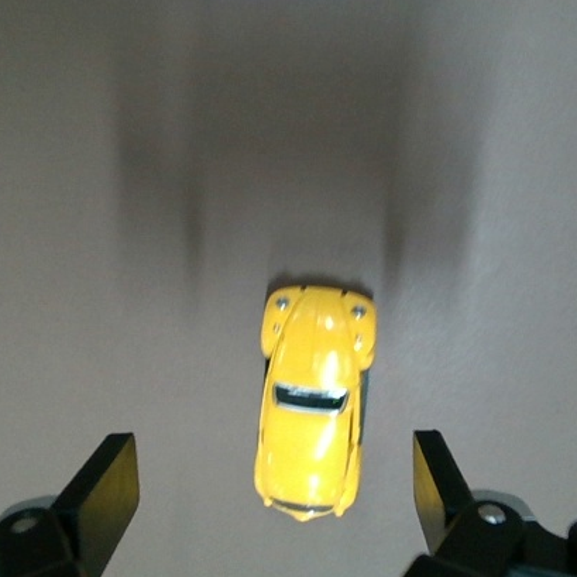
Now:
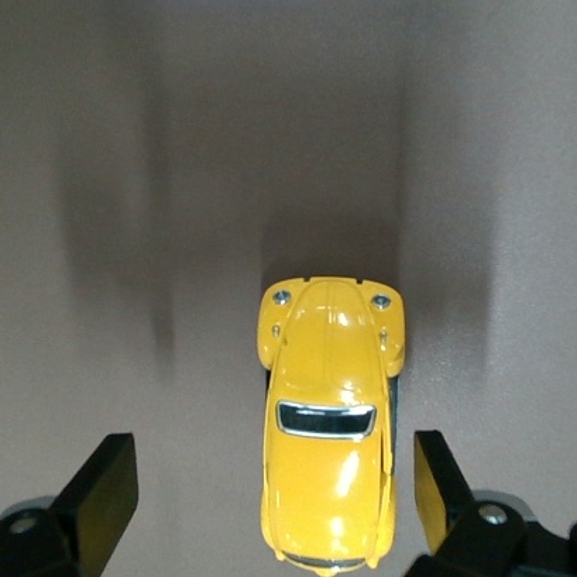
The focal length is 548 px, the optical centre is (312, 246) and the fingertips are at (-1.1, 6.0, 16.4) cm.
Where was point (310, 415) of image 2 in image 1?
[297, 395]
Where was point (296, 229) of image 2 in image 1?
[298, 245]
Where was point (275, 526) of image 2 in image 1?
[266, 478]
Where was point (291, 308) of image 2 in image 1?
[288, 312]
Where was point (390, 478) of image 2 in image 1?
[357, 447]
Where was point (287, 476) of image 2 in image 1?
[277, 440]
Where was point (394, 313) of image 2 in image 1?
[368, 321]
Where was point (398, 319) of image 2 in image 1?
[371, 325]
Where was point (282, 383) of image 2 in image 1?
[278, 369]
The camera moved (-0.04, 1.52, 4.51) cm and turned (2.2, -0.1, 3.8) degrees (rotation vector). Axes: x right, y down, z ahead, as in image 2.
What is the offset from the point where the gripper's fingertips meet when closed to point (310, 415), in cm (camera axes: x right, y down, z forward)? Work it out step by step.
In image 1: (297, 395)
Lens distortion: small
Without the rotation = (297, 395) rotated by (-2.2, 0.1, -3.8) degrees = (309, 418)
Parallax in y = 418 - 415 = 3 px, too small to triangulate
Depth by eye ~ 15.3 cm
Right of the camera = (x - centre x) * depth / focal length = (310 - 312) * 15.3 / 548 = -0.1 cm
Down from the camera = (y - centre y) * depth / focal length = (415 - 246) * 15.3 / 548 = 4.7 cm
From the fingertips = (right, down, depth) - fingertips = (-0.1, 4.7, 15.3) - (-1.1, 6.0, 16.4) = (1.0, -1.3, -1.1) cm
Between the fingers? maybe
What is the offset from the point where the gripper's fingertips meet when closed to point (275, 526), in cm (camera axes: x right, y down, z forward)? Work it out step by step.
In image 1: (266, 478)
Lens distortion: small
Without the rotation = (266, 478) rotated by (-2.2, 0.1, -3.8) degrees = (283, 506)
Parallax in y = 506 - 526 = -20 px
Pixels from centre = 506 - 246 = 260 px
Depth = (focal length * move down - pixels from centre * move ahead) / parallax = (548 * 1.52 - 260 * 4.51) / (-20) = (832.96 - 1172.6) / (-20) = -339.64 / (-20) = 17.0 cm
Right of the camera = (x - centre x) * depth / focal length = (275 - 312) * 17.0 / 548 = -1.1 cm
Down from the camera = (y - centre y) * depth / focal length = (526 - 246) * 17.0 / 548 = 8.7 cm
From the fingertips = (right, down, depth) - fingertips = (-1.1, 8.7, 17.0) - (-1.1, 6.0, 16.4) = (0.0, 2.7, 0.6) cm
Between the fingers? no
